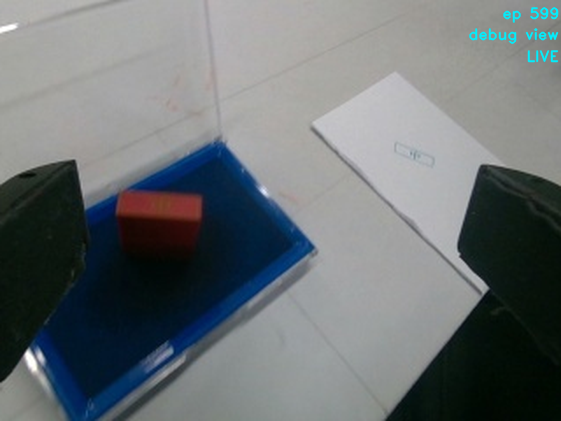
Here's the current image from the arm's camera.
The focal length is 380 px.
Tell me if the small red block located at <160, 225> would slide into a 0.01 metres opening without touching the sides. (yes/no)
No

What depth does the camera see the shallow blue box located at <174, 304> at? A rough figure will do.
Approximately 0.17 metres

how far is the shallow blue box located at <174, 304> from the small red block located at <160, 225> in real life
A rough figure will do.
Approximately 0.04 metres

